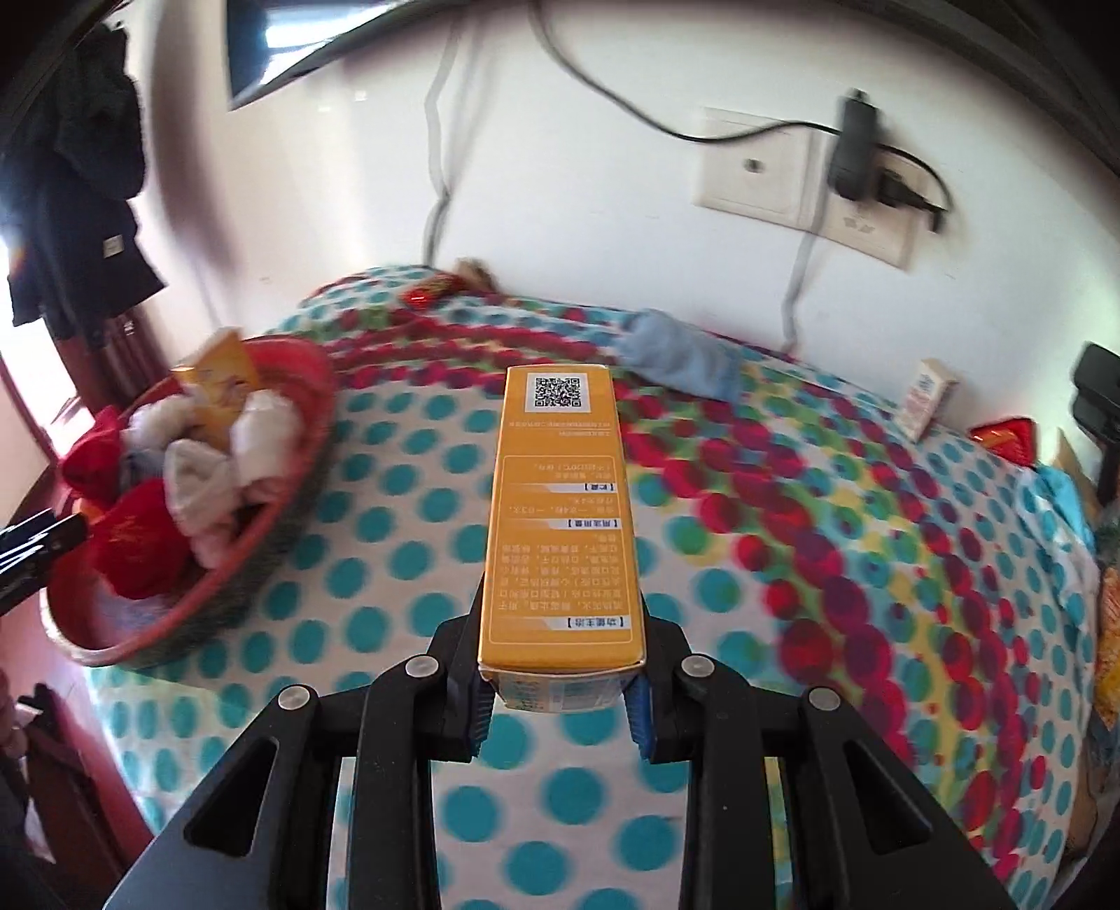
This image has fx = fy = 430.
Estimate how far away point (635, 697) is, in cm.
7.8
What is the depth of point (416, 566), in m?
0.205
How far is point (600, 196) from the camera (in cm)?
31.0
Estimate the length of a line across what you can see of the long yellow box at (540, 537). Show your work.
Actual span ~ 3.0 cm
Endpoints: (488, 537), (633, 537)
Span in pixels = 633 - 488 = 145 px
